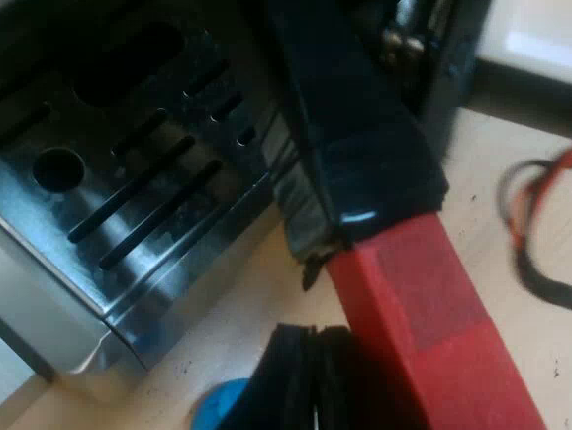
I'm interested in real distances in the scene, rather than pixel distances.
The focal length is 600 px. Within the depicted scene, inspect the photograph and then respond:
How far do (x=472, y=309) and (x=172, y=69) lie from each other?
8.09 inches

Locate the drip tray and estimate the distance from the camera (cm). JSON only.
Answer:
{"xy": [117, 177], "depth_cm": 24.4}

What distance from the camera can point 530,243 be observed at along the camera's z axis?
1.150ft

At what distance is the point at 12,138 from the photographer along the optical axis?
9.43 inches

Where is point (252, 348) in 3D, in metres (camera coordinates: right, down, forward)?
(-0.016, 0.065, 0.291)

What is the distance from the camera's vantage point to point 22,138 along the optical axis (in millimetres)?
241

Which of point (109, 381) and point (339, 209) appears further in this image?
point (109, 381)

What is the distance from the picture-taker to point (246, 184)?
25.8 cm

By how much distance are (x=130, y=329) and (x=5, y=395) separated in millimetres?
47

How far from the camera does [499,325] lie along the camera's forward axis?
12.90 inches

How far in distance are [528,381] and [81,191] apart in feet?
0.809

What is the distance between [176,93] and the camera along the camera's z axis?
26.4 cm

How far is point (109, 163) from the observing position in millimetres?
246

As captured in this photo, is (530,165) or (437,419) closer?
(437,419)

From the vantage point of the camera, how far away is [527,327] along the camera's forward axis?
33.1cm

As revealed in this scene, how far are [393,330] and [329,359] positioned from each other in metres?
0.013

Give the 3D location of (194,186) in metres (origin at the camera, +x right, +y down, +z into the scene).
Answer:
(-0.038, -0.012, 0.251)

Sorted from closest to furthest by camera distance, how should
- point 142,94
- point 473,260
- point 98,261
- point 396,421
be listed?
1. point 396,421
2. point 98,261
3. point 142,94
4. point 473,260
